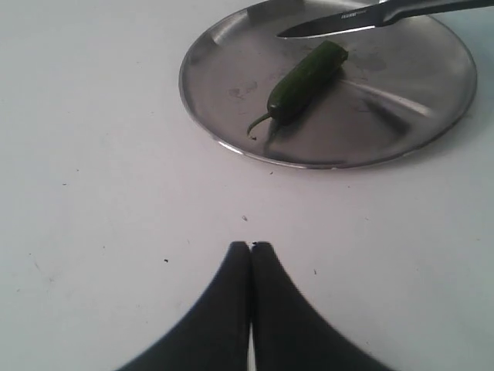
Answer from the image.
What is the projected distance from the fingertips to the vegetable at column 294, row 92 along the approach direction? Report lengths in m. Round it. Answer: To be level with the vegetable at column 294, row 92, the gripper must still advance 0.22 m.
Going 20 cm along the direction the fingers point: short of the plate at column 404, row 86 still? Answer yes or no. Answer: yes
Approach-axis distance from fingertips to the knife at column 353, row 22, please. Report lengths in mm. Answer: The approach-axis offset between the TCP and the knife at column 353, row 22 is 289 mm.
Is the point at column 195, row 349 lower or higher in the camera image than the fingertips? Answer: In the camera image, the point at column 195, row 349 appears lower than the fingertips.
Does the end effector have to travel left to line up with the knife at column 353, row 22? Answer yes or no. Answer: no
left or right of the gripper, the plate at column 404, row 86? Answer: In the photo, the plate at column 404, row 86 is found to the right of the gripper.
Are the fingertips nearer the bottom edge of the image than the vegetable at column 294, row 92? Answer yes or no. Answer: Yes.
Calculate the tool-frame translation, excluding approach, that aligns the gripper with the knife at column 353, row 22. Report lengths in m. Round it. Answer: To center the knife at column 353, row 22 on the tool axis, the gripper moves 0.10 m to the right and 0.07 m up.
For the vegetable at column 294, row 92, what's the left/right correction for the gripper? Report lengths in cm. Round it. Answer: To line the gripper up with the vegetable at column 294, row 92, it needs to move 4 cm to the right.
